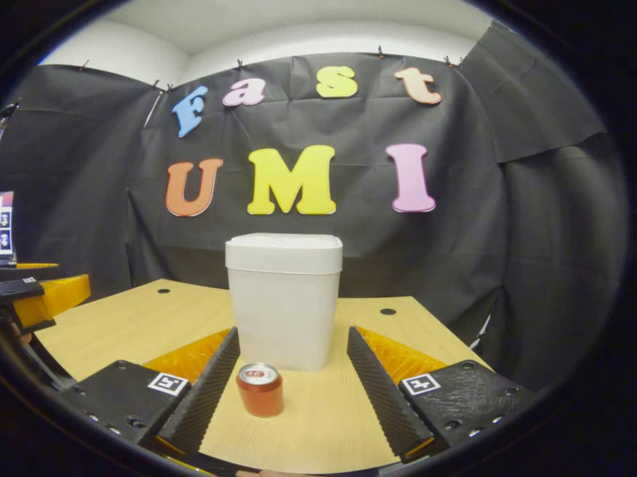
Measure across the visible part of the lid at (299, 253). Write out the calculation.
Physical size ≈ 18.9 cm
Edges: (225, 251), (341, 255)
Size in the image = sqrt((341 - 225)^2 + (255 - 251)^2) = 116 px
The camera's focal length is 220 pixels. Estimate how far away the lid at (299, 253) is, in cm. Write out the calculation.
Depth = focal length * physical size / size in the image = 220 * 18.9 / 116 = 35.8 cm
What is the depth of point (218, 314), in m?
0.64
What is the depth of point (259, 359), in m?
0.38
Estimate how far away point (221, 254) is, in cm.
90.4
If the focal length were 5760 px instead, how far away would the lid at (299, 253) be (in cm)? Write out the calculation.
Depth = focal length * physical size / size in the image = 5760 * 18.9 / 116 = 938.5 cm
